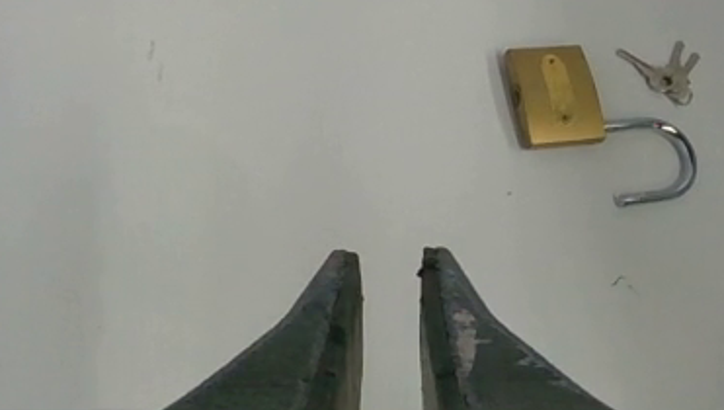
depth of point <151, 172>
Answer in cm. I'd estimate 48.2 cm.
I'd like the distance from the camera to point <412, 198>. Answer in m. 0.495 m, roughly.
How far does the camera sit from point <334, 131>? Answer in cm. I'd say 50.5 cm.
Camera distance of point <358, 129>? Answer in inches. That's 20.0 in.
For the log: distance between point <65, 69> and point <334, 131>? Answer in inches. It comes to 6.4 in.
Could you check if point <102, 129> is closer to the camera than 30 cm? No
